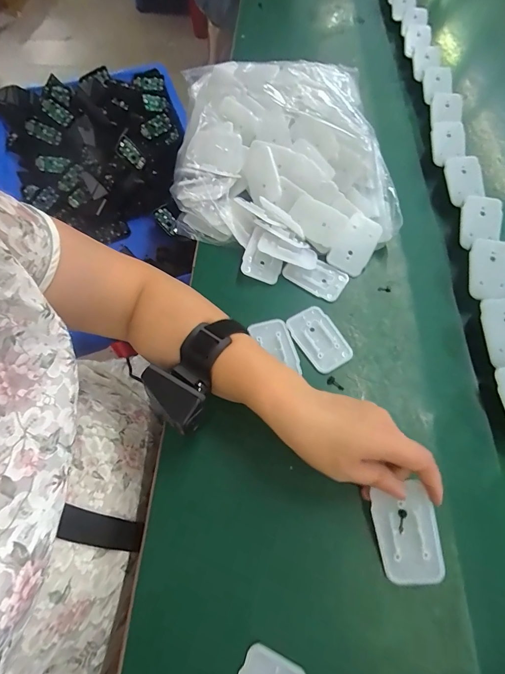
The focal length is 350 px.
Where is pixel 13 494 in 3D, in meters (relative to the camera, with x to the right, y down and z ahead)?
(-0.144, 0.093, 0.222)

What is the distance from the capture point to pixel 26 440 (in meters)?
0.232

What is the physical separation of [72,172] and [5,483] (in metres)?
0.652

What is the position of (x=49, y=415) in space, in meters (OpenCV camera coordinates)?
(-0.136, 0.051, 0.243)

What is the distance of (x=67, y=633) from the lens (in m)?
0.301

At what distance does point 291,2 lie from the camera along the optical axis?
2.197 feet

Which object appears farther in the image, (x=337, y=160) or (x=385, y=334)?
(x=337, y=160)

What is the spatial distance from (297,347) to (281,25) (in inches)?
29.53

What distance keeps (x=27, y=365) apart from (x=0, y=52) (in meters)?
2.338

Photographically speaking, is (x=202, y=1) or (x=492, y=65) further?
(x=202, y=1)

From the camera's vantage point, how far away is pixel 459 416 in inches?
12.65

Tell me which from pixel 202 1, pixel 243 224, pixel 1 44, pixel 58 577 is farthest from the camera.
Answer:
pixel 1 44

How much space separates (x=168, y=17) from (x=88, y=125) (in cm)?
149.4

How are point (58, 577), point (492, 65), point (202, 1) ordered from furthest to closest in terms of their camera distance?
point (202, 1)
point (492, 65)
point (58, 577)

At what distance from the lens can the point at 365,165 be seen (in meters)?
0.394

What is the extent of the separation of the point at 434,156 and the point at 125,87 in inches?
24.10

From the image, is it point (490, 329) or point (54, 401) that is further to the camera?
point (490, 329)

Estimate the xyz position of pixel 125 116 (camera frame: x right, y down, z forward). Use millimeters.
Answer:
(-253, -445, 663)

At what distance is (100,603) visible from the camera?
12.58 inches

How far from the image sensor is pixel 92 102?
0.659 meters

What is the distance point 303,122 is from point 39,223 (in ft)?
1.087

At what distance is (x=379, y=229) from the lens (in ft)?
1.271

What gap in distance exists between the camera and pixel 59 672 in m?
0.310
